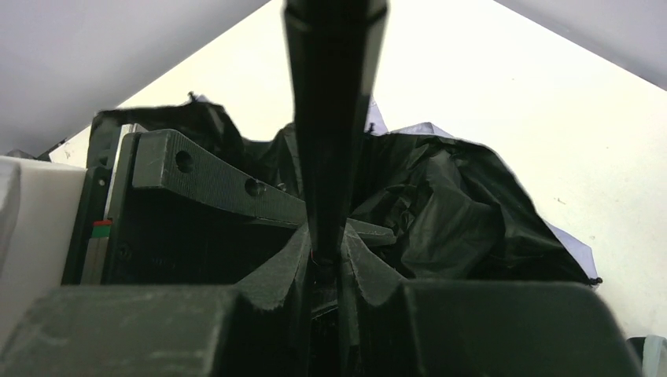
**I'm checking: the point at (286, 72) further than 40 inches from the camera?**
no

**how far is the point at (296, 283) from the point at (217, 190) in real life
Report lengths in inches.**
Best guess: 2.5 inches.

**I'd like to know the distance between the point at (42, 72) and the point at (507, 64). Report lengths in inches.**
approx 27.0 inches

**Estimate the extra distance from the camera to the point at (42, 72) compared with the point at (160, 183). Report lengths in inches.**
My estimate is 15.8 inches.

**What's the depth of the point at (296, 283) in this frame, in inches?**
Its depth is about 3.2 inches.

